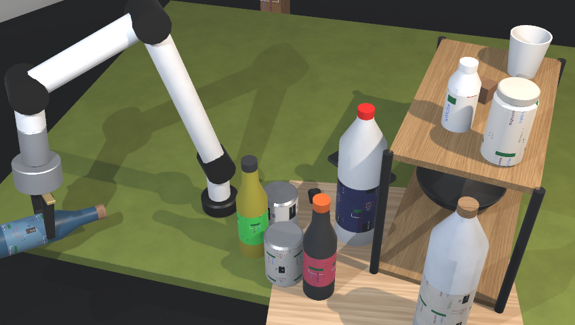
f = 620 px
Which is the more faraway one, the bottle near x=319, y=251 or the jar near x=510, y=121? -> The bottle.
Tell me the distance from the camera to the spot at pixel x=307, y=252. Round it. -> 109 centimeters.
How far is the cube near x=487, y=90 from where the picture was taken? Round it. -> 110 centimeters.
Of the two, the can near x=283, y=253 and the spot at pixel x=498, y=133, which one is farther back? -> The can near x=283, y=253.
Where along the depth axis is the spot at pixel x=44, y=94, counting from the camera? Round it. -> 101 centimeters.
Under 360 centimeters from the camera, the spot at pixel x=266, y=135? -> Yes.
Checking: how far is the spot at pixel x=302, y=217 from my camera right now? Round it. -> 132 centimeters.
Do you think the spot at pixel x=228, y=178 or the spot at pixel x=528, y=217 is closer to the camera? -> The spot at pixel x=528, y=217.
